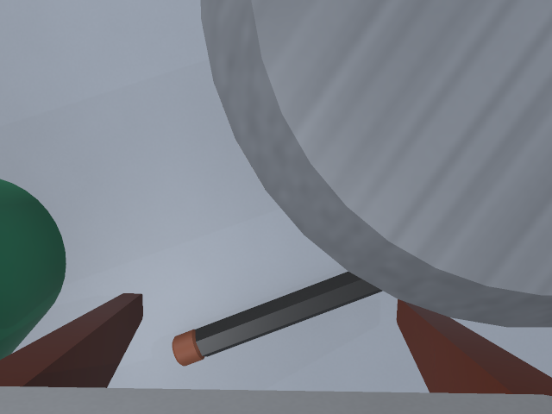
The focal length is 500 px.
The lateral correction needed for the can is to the right.
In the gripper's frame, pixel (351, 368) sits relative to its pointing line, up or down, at 2.6 centimeters down.
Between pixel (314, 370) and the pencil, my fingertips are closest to the pencil.
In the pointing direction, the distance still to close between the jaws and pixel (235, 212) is 1.0 centimeters.
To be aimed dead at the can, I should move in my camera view up.
